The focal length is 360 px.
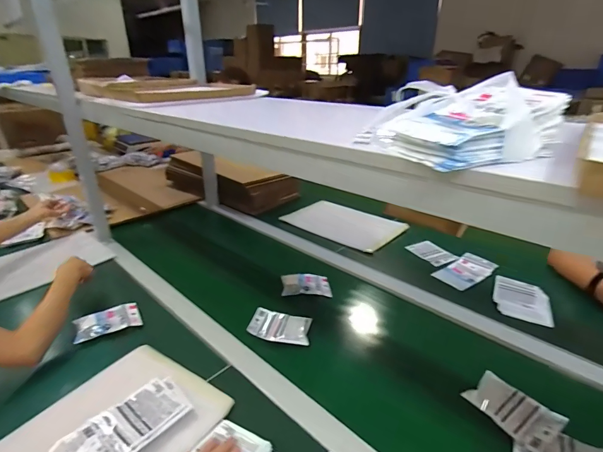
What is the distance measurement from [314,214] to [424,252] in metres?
0.412

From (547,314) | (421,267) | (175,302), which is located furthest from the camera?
(175,302)

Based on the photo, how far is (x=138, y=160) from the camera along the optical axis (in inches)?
77.11

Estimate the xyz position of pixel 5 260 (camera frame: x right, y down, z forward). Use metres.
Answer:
(-0.939, 0.109, 1.129)

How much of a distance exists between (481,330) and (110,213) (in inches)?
53.01

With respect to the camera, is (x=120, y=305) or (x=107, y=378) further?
(x=120, y=305)

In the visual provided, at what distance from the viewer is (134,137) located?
6.801 ft

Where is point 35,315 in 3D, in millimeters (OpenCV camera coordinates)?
(-556, 188, 742)

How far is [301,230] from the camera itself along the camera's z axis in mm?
1301

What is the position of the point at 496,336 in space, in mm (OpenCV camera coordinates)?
(440, 250, 801)

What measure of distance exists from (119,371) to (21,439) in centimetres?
16.0

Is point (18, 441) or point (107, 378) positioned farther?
point (107, 378)

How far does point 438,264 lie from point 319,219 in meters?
0.443

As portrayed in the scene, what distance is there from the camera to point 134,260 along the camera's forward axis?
3.718ft

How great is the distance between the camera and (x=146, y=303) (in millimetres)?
832

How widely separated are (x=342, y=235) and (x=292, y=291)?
0.391 metres

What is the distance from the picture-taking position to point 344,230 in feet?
4.124

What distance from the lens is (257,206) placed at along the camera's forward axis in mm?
1397

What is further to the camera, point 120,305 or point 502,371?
point 120,305

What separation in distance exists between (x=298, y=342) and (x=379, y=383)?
20.0 centimetres

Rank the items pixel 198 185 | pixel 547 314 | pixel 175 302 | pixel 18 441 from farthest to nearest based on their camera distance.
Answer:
pixel 198 185 > pixel 175 302 > pixel 547 314 > pixel 18 441

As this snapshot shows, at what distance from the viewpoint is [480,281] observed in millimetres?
968

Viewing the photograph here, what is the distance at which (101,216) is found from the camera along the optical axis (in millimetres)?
1190
